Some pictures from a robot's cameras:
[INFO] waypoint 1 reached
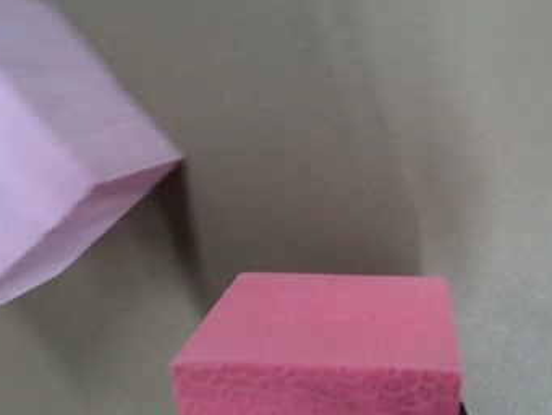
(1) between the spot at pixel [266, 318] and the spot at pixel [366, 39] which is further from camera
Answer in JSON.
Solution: {"answer": "spot at pixel [366, 39]"}
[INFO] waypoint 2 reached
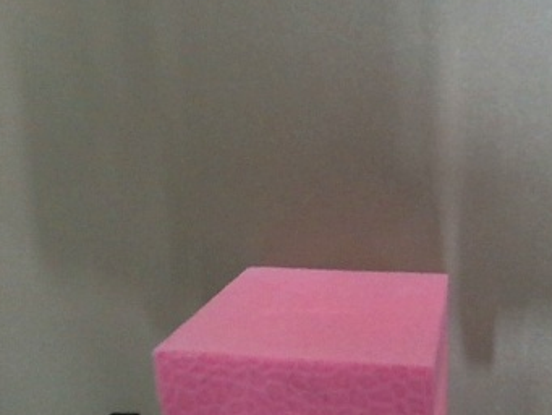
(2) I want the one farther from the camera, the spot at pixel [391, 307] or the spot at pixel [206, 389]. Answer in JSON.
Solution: {"answer": "spot at pixel [391, 307]"}
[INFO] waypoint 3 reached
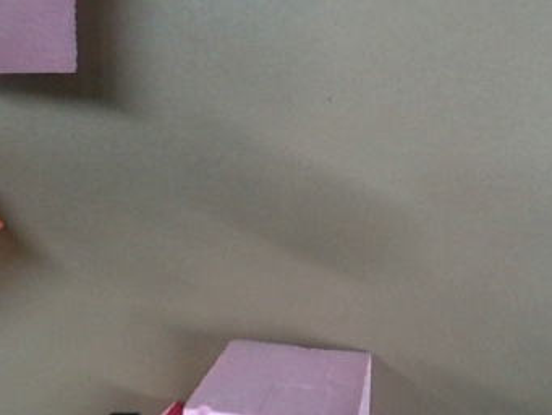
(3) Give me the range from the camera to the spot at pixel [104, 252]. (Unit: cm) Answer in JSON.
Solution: {"answer_cm": 29.2}
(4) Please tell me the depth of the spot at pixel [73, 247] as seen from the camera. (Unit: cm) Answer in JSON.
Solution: {"answer_cm": 29.5}
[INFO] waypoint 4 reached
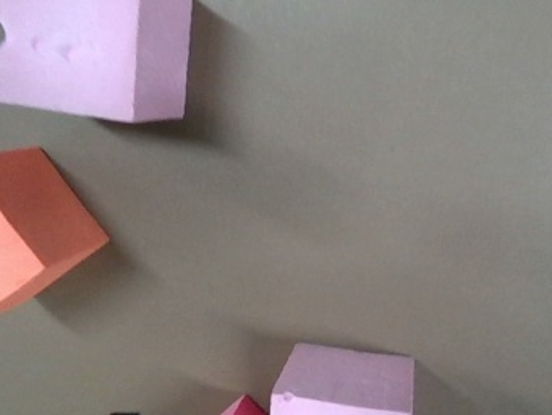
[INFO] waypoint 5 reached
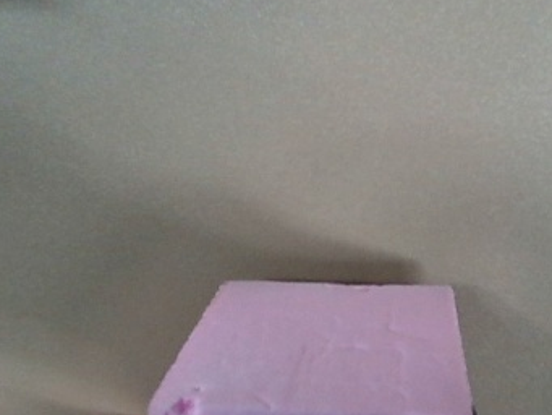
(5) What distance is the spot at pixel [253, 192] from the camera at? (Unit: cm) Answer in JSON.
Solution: {"answer_cm": 18.8}
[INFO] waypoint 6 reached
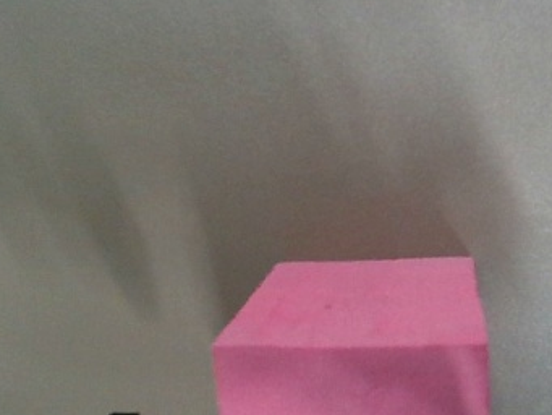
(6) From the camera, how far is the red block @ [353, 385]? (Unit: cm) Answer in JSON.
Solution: {"answer_cm": 13.2}
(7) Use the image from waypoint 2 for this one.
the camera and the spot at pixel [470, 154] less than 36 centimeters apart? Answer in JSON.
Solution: {"answer": true}
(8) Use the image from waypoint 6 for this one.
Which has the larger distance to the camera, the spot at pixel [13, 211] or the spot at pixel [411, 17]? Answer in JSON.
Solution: {"answer": "spot at pixel [13, 211]"}
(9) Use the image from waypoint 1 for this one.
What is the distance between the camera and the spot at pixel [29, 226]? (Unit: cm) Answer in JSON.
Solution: {"answer_cm": 15.4}
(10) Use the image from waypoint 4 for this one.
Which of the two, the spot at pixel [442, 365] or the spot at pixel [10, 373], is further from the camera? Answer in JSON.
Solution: {"answer": "spot at pixel [10, 373]"}
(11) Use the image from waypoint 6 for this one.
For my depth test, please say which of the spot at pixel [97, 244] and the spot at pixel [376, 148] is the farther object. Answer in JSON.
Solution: {"answer": "spot at pixel [97, 244]"}
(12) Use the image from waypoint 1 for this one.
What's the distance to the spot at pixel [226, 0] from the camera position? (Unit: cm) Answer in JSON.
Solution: {"answer_cm": 19.5}
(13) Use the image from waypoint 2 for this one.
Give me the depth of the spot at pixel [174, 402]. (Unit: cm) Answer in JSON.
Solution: {"answer_cm": 13.2}
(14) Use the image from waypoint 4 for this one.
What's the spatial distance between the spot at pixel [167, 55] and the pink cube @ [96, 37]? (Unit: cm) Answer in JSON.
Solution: {"answer_cm": 3.7}
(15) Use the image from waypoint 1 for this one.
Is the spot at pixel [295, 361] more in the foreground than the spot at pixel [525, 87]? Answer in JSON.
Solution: {"answer": true}
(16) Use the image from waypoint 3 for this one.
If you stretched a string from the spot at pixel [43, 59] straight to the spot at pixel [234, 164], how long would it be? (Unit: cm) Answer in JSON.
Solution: {"answer_cm": 8.2}
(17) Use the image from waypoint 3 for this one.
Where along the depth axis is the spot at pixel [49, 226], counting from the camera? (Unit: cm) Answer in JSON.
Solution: {"answer_cm": 29.5}
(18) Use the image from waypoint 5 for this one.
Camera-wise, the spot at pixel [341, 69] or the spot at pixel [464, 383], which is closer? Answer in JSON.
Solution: {"answer": "spot at pixel [464, 383]"}
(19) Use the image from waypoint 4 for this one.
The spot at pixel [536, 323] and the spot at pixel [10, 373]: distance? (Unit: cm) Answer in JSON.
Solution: {"answer_cm": 29.6}
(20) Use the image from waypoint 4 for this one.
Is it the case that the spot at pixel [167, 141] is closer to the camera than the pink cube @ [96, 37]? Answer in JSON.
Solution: {"answer": false}
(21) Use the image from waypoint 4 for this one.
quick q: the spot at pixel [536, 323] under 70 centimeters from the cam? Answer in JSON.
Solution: {"answer": true}
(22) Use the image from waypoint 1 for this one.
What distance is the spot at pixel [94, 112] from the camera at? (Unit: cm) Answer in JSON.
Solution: {"answer_cm": 17.7}
